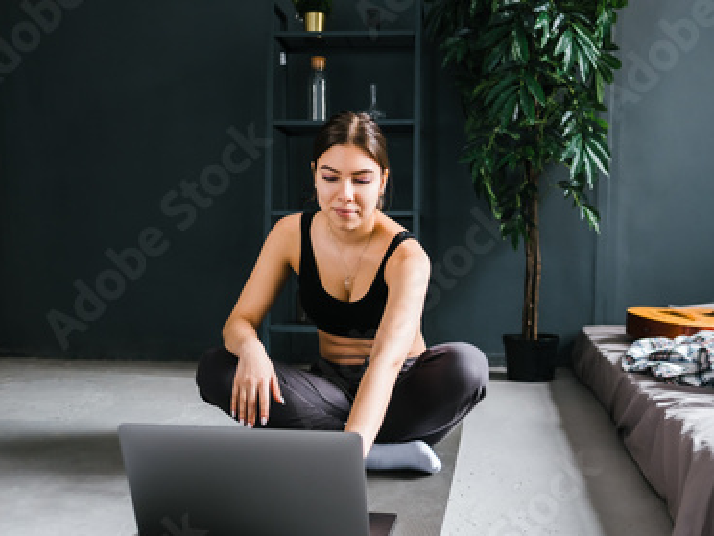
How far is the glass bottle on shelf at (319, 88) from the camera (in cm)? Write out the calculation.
Edge pixels: (318, 55), (318, 122)
True size ≈ 28.8 cm
Size in pixels = 122 - 55 = 67 px
Focal length ≈ 730 px
Distance = focal length × true size / size in pixels = 730 × 28.8 / 67 = 313.8 cm
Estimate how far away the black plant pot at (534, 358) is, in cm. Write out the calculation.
Edge pixels: (504, 358), (557, 358)
True size ≈ 21.5 cm
Size in pixels = 557 - 504 = 53 px
Distance = focal length × true size / size in pixels = 730 × 21.5 / 53 = 296.1 cm
